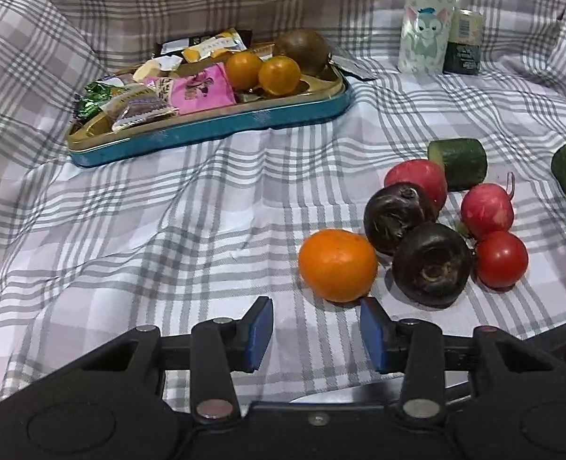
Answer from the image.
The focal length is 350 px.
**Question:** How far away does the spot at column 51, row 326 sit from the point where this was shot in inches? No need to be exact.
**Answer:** 6 in

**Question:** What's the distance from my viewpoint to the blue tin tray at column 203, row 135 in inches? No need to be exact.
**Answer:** 12 in

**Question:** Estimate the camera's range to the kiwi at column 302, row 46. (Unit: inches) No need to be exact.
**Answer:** 13 in

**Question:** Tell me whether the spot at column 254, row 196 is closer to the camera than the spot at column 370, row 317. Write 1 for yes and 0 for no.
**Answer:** 0

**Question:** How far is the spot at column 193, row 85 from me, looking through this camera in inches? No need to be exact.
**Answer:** 13 in

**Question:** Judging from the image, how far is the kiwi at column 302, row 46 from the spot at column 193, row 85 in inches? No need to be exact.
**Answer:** 5 in

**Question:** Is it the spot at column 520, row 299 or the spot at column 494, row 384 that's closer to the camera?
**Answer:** The spot at column 494, row 384

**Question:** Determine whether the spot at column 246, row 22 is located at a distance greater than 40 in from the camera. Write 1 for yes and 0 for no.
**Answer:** 0

